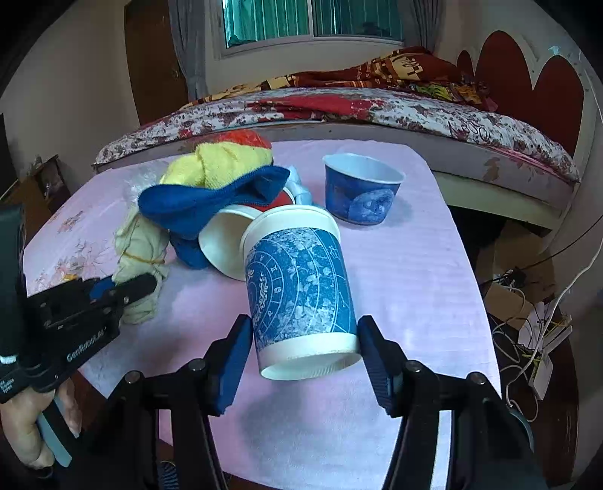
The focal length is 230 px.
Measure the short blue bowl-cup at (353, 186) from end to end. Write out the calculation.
Actual size ≈ 7.2 cm
Edges: (324, 173), (392, 205)
Size in the image = √((392 - 324)² + (205 - 173)²) = 75 px
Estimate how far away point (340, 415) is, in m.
0.114
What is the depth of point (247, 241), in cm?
13.6
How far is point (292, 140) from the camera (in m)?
0.514
